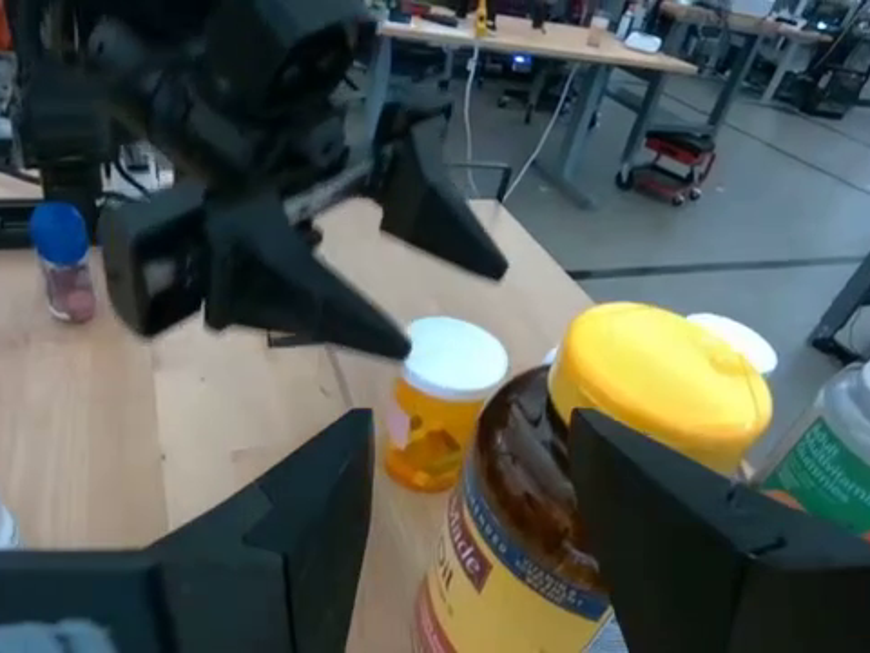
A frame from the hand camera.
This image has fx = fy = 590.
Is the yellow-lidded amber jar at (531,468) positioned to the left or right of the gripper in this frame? right
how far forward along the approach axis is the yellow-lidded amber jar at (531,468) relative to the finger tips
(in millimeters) 25mm
